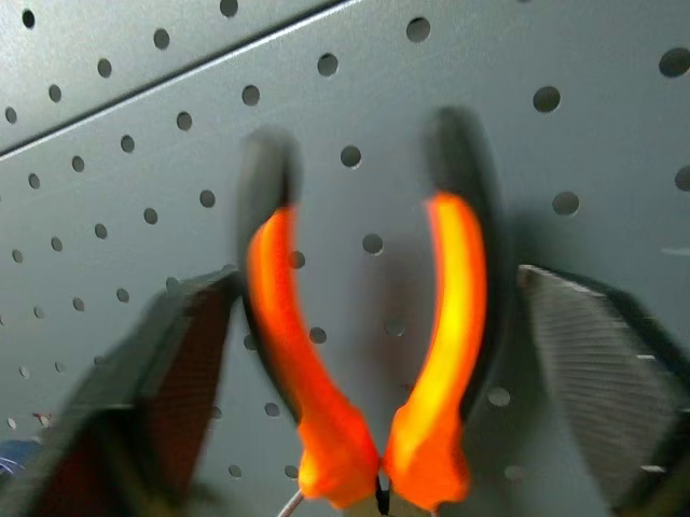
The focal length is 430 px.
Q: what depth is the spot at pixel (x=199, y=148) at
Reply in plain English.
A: It's roughly 15.8cm from the lens.
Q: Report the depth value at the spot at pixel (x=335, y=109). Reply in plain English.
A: Roughly 13.9cm.
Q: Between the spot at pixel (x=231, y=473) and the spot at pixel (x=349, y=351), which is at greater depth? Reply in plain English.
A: Looks like the spot at pixel (x=231, y=473).
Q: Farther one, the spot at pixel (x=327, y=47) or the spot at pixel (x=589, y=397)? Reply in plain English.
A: Probably the spot at pixel (x=327, y=47).
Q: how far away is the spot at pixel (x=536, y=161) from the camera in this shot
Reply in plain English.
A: It's roughly 12.3cm from the lens.
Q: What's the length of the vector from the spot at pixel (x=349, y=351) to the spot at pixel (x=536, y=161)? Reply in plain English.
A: Estimated: 8.8cm.
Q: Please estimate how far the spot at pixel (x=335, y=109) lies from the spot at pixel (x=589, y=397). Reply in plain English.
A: They're about 10.8cm apart.
